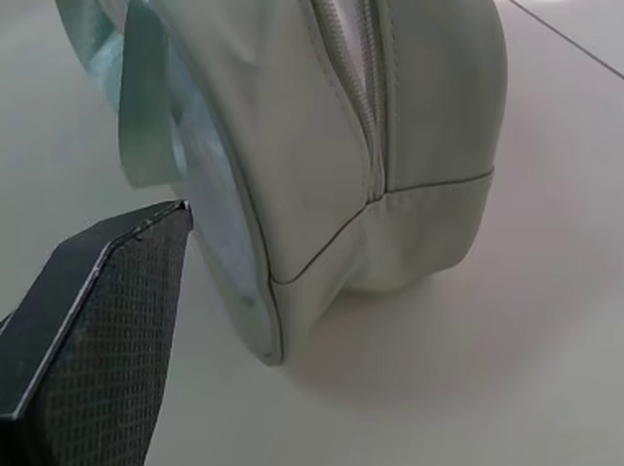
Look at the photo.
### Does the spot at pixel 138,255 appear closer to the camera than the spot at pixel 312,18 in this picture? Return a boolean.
true

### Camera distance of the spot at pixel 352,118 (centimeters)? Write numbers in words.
eighteen centimetres

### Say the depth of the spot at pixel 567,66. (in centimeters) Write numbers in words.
thirty-six centimetres

